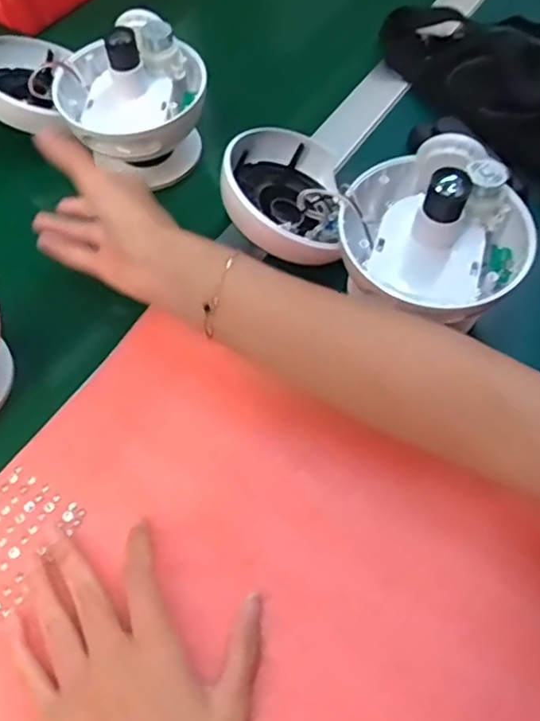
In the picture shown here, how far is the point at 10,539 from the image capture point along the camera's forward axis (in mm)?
357

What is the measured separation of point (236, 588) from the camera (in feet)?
1.122

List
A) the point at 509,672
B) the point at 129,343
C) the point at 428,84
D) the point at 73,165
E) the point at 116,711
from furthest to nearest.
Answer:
the point at 428,84, the point at 129,343, the point at 73,165, the point at 509,672, the point at 116,711

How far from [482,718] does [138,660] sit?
0.555 feet

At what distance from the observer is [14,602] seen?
0.341 metres

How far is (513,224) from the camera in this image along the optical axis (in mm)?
395

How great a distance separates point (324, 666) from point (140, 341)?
21.7cm

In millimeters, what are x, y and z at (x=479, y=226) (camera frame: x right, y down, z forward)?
(131, -84, 387)

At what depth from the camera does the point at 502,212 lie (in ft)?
1.255

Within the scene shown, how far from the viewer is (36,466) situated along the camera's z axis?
0.377m

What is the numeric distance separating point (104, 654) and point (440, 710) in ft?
0.550

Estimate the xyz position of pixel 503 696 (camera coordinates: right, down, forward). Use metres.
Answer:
(0.114, 0.164, 0.321)

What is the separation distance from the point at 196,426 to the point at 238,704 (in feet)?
0.489

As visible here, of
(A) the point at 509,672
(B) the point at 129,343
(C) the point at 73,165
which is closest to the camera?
(A) the point at 509,672

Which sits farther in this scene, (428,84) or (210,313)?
(428,84)

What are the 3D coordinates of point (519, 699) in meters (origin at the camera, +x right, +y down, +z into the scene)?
(0.122, 0.165, 0.319)

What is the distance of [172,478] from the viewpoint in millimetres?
370

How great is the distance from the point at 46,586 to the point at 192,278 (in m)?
0.185

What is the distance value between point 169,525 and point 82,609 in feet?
0.204

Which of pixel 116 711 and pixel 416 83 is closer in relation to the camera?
pixel 116 711

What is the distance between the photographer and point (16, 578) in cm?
34.7

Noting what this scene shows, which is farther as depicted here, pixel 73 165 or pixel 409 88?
pixel 409 88

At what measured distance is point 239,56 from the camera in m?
1.767
